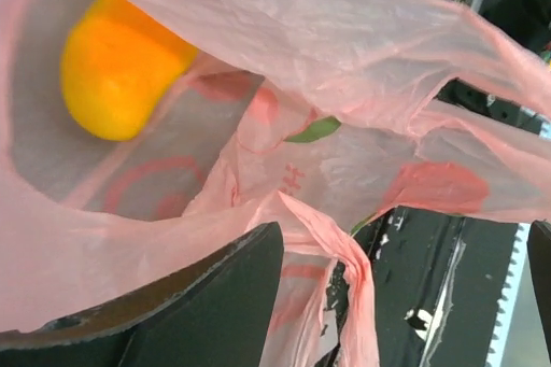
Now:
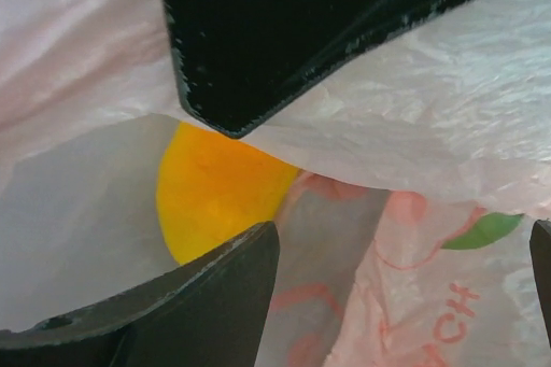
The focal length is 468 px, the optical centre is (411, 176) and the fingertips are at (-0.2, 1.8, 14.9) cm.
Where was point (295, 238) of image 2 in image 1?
[174, 122]
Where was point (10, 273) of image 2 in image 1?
out of view
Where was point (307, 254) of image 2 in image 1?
[183, 136]
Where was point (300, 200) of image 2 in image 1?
[183, 95]
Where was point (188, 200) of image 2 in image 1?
[92, 70]
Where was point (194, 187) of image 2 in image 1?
[99, 61]
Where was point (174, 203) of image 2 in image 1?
[79, 71]
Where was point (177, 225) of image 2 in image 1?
[78, 88]
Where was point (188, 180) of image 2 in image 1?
[95, 53]
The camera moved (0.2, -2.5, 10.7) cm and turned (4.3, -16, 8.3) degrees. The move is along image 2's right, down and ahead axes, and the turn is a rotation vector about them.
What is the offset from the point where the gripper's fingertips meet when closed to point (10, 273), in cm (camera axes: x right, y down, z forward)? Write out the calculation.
Match in image 1: out of view, so can't triangulate
Estimated depth ~ 23.1 cm
Right of the camera ~ -20.1 cm
Down from the camera ~ 4.9 cm
From the fingertips = (right, down, depth) - fingertips = (-20.1, 4.9, 23.1) - (-0.2, 1.8, 14.9) = (-19.9, 3.1, 8.2) cm
Would closing now pinch that exact spot? no
